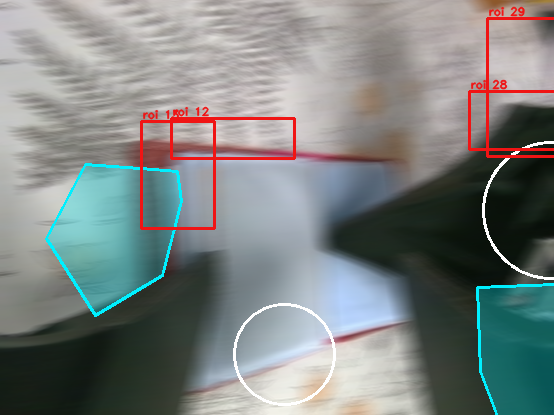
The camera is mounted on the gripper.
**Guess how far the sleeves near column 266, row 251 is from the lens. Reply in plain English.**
Somewhere near 17 cm.

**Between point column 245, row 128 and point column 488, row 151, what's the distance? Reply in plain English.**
Approximately 12 cm.

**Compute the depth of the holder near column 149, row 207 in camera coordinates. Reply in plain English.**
Depth: 15 cm.

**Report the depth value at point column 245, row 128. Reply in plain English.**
About 18 cm from the camera.

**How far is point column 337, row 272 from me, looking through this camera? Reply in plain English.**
Around 20 cm.

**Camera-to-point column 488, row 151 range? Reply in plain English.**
It's about 17 cm away.

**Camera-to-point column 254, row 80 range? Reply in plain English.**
The camera is 18 cm from point column 254, row 80.

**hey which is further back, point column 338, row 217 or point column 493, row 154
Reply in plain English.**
Point column 338, row 217.

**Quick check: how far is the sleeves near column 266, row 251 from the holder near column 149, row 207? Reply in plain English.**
About 5 cm apart.

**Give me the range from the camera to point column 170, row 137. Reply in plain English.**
The depth is 16 cm.

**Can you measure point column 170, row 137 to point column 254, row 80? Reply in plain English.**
5 cm or so.

